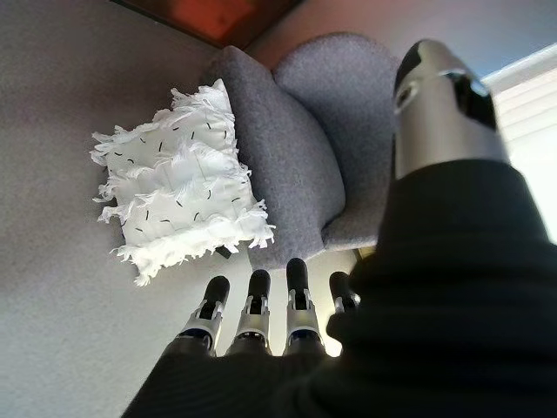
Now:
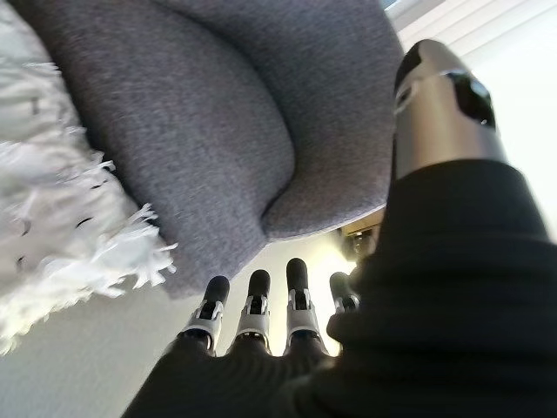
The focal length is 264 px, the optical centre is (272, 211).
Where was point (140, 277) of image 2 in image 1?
[254, 240]
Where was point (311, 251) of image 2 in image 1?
hidden
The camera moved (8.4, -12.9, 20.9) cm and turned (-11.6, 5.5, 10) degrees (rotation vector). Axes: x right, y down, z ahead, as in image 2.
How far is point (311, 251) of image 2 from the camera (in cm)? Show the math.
Same point in image 1: hidden, so can't triangulate
Depth by eye ≈ 132.0 cm
